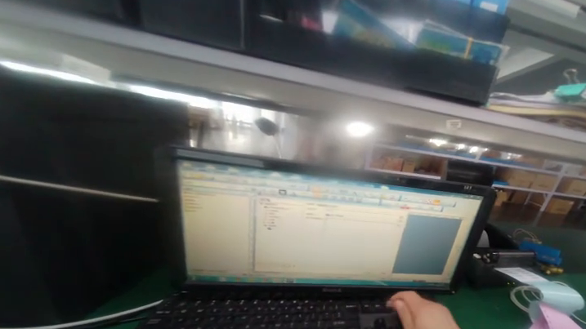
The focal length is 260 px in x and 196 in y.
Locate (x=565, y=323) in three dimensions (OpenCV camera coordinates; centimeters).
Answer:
(48.3, 38.7, 26.9)

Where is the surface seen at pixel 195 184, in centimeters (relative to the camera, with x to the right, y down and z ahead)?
(-11.3, 3.8, 40.5)

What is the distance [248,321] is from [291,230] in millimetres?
186

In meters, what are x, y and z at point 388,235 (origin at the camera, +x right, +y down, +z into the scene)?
(0.132, 0.137, 0.364)

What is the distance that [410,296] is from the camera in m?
0.293

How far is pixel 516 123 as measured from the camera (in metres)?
0.297

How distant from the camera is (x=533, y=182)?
383.3 cm

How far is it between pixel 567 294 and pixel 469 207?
31.6 cm

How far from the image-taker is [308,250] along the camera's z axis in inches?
15.41

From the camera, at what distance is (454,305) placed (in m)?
0.403

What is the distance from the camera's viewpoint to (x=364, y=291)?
419 mm

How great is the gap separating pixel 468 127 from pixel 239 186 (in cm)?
32.0

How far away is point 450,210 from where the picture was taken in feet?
1.116

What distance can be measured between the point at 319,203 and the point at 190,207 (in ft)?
0.526

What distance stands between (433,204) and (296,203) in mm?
197

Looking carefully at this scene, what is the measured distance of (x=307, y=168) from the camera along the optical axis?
1.243 ft

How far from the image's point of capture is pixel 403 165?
4124 millimetres
